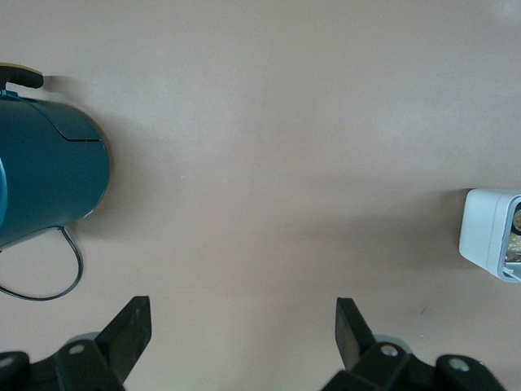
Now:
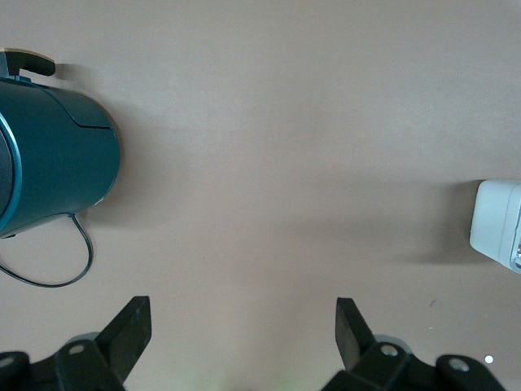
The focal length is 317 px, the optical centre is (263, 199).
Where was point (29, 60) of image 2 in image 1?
[16, 74]
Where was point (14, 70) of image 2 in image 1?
[0, 84]
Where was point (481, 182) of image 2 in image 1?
[469, 190]
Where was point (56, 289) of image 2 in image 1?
[45, 302]
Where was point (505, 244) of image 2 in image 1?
[492, 253]
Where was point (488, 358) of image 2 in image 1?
hidden
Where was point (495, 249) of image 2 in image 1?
[483, 257]
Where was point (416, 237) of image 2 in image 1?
[406, 245]
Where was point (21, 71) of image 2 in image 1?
[8, 84]
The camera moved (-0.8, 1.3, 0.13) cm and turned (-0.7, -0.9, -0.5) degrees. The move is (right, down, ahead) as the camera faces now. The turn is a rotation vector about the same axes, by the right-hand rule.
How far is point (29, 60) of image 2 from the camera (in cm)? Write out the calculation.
Match in image 1: (16, 74)
Lens distortion: small
Without the rotation = (16, 74) rotated by (0.7, 0.9, 0.5) degrees = (24, 69)
Shift in y = 69 - 60 = 9 px, too small to triangulate
Estimated depth: about 49.3 cm
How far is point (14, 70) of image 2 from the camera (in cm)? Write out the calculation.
Match in image 1: (0, 84)
Lens distortion: small
Without the rotation = (0, 84) rotated by (0.7, 0.9, 0.5) degrees = (8, 79)
Shift in y = 79 - 70 = 9 px, too small to triangulate
Estimated depth: about 46.3 cm
